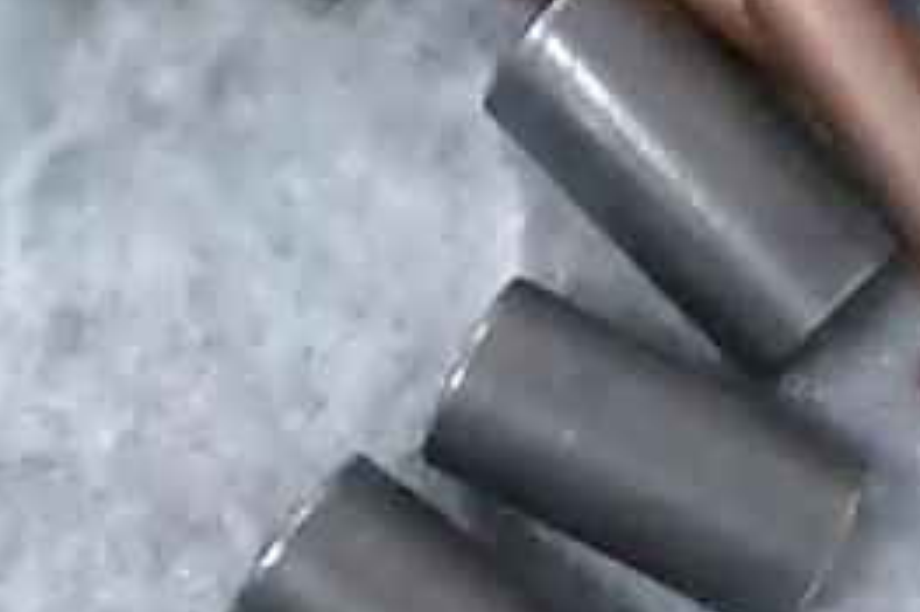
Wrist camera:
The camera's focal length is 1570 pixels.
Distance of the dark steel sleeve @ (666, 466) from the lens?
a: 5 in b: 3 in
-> a: 5 in
